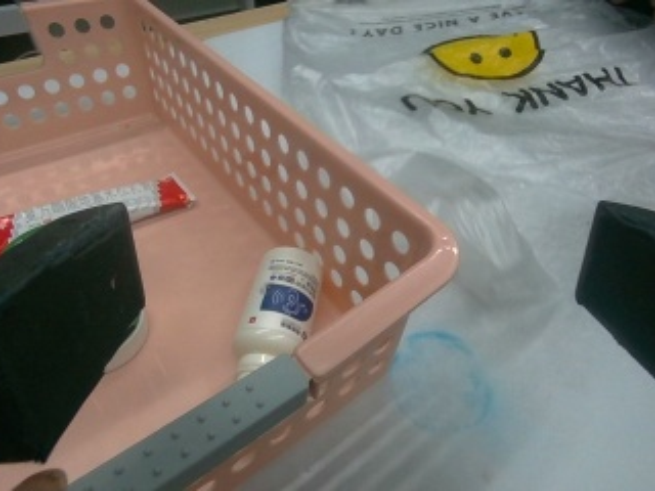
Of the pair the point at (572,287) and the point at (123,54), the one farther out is the point at (123,54).
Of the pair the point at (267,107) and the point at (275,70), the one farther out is the point at (275,70).
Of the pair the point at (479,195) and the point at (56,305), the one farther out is the point at (479,195).
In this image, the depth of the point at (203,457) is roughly 9.3 cm.
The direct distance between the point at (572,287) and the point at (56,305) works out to 24.1 cm.
